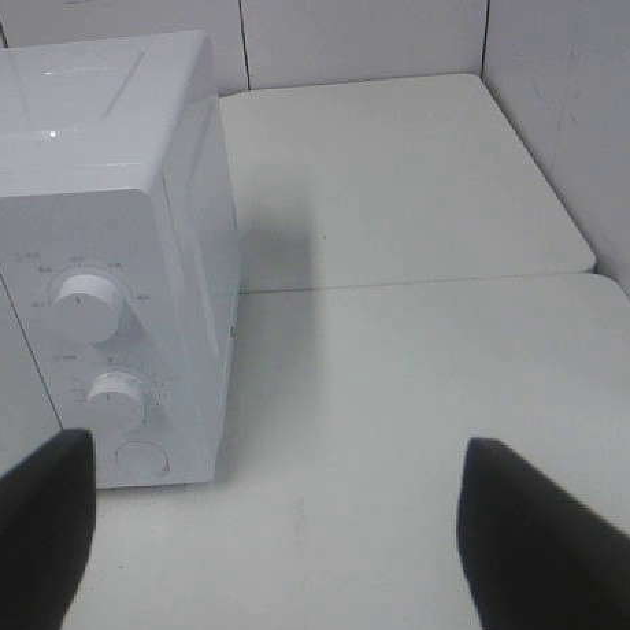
<question>From the wrist camera, does the microwave at (36, 274) show up left or right of the gripper?</question>
<answer>left</answer>
<question>Would moving the gripper 100 millimetres in its pointing direction leave it still before the microwave at (36, 274)?</question>
<answer>yes</answer>
